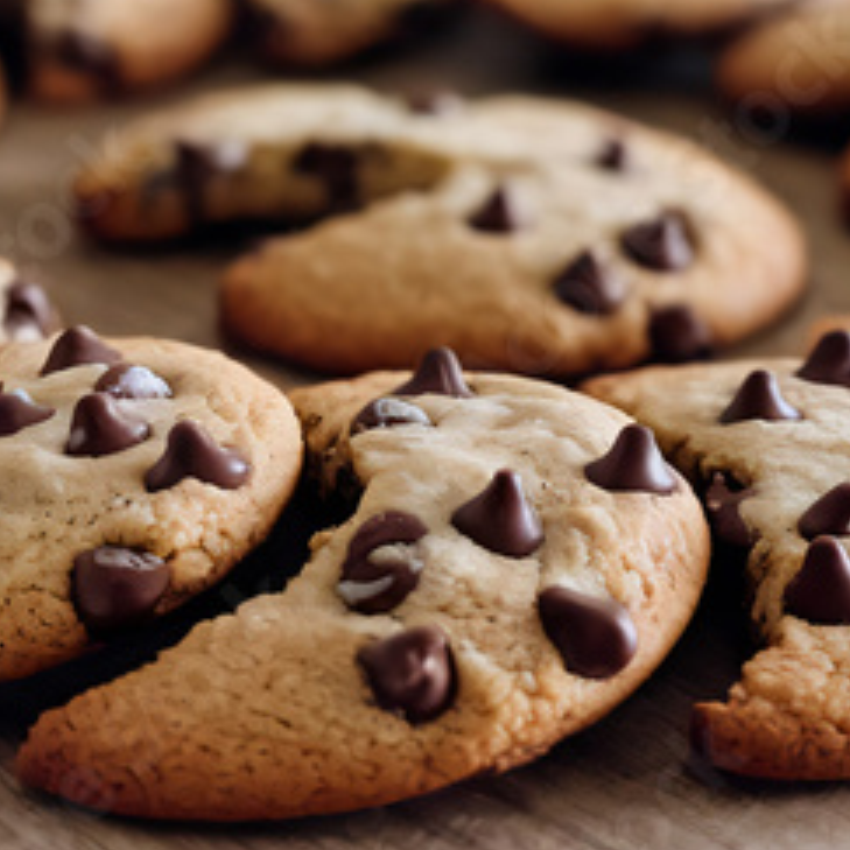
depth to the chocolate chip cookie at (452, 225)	38.5 cm.
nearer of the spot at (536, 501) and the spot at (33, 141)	The spot at (536, 501).
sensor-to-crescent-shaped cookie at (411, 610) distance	31.3 cm.
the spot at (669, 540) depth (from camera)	32.2 cm.
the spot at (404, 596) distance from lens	31.4 cm.
